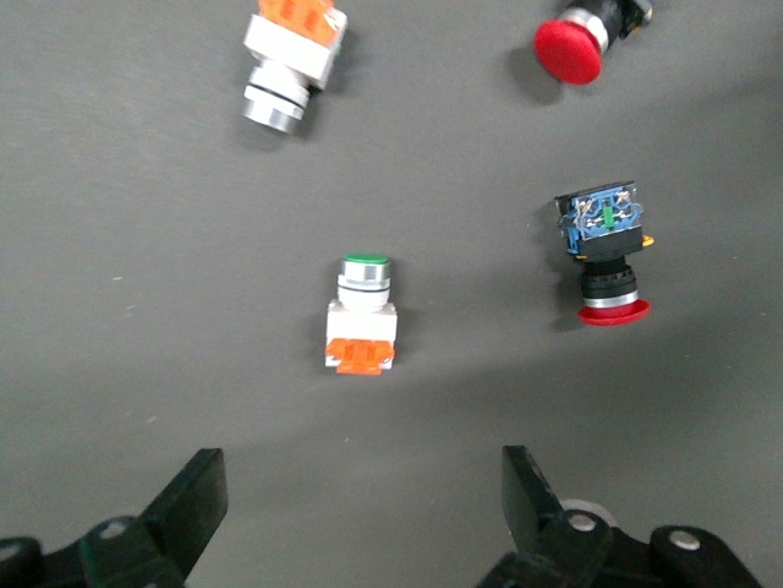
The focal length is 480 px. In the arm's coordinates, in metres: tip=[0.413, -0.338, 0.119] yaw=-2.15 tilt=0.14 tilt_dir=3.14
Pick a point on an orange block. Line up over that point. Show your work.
Orange block: pixel (360, 355)
Spot straight below the gripper: (362, 376)
Offset right in the image ≈ -0.001 m
Offset up in the image ≈ 0.012 m
Image right, in the arm's axes = (cos(yaw), sin(yaw)) = (cos(-2.15), sin(-2.15)) = (-0.547, -0.837)
Image up, in the arm's axes = (-sin(yaw), cos(yaw)) = (0.837, -0.547)
Move = offset right × image right + offset up × image up = -0.001 × (-0.547, -0.837) + 0.012 × (0.837, -0.547) = (0.011, -0.006) m
Goal = tip + move = (0.413, -0.338) + (0.011, -0.006) = (0.424, -0.344) m
Length of the move = √(0.011² + (-0.006)²) = 0.013 m
Already lined up (within 0.02 m)? 0.013 < 0.02, so yes
